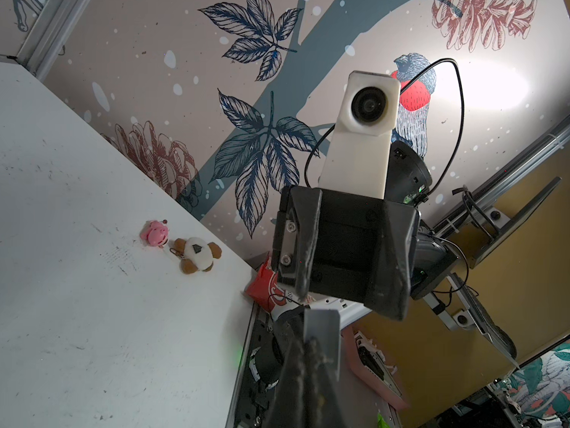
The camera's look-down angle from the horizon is 18 degrees.
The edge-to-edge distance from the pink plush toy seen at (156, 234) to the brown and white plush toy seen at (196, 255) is 3.2 cm.
